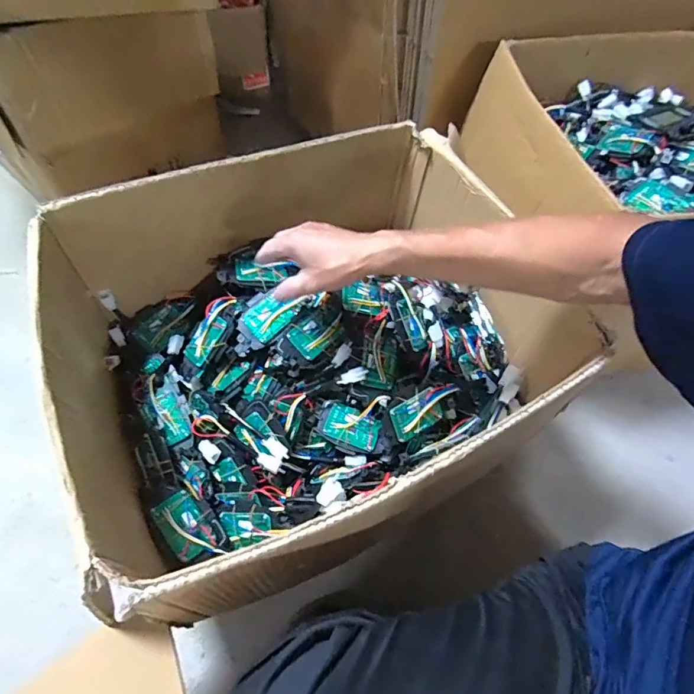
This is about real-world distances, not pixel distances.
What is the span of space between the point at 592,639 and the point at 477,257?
34.9cm

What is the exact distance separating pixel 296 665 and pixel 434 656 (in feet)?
0.328

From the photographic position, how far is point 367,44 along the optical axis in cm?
88.8

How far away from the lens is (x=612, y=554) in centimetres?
47.5

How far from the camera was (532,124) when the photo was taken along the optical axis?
65.1 centimetres

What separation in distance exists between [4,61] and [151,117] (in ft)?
0.838

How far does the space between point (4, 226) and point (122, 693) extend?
3.376 feet

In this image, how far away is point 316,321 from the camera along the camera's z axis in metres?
0.657

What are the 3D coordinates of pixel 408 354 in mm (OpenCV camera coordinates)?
(89, 11, 648)

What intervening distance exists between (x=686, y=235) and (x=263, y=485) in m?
0.542

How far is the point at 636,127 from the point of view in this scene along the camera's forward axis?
0.763 metres

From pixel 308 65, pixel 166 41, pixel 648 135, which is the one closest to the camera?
pixel 648 135

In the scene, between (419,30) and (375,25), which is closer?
(419,30)

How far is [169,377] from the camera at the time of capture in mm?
680

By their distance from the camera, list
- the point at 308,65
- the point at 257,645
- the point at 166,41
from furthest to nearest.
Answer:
the point at 308,65, the point at 166,41, the point at 257,645

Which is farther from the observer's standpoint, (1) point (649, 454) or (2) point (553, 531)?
(1) point (649, 454)

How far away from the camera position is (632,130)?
76.5 centimetres

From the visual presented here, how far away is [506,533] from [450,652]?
543mm

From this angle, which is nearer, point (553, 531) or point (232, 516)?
point (232, 516)

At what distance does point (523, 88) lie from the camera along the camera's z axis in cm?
66.2

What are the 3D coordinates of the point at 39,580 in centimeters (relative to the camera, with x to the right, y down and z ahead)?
(-48.6, 36.9, 71.5)

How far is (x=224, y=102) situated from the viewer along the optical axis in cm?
131.0

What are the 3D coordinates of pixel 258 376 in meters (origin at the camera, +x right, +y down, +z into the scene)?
(-0.133, 0.044, 0.679)
